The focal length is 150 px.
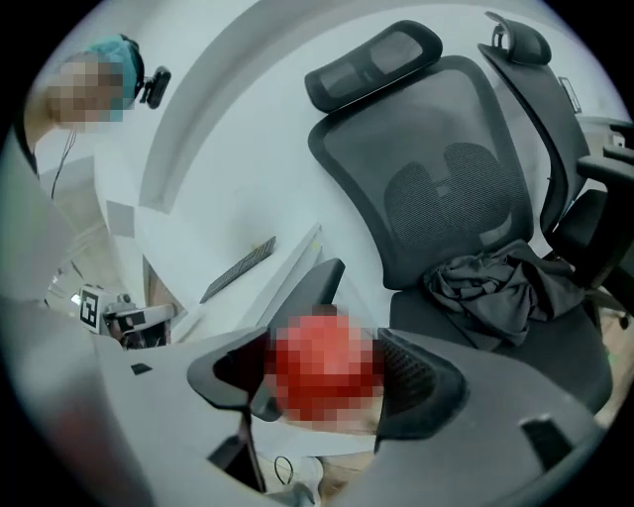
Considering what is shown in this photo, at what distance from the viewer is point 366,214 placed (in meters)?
0.382

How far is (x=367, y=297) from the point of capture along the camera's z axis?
0.653m

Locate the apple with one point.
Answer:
(325, 373)

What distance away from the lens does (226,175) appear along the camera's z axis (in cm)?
52.8

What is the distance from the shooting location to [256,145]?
45.0cm

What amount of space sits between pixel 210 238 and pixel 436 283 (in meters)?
0.986

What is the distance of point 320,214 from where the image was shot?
1.721ft

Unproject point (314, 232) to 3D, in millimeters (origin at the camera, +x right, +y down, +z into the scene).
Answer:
(-15, -68, 482)

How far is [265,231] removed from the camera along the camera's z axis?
0.609 meters

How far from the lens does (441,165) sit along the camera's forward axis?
26.0 centimetres

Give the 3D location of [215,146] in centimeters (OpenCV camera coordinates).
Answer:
(-43.2, -44.8, 47.3)

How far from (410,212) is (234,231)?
0.703m

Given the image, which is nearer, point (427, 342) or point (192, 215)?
point (427, 342)

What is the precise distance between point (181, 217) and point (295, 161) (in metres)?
0.787

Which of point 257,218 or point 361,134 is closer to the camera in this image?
point 361,134

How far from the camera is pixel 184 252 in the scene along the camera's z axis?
762 millimetres

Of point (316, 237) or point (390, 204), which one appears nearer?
point (390, 204)

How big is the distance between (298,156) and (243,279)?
0.431 metres
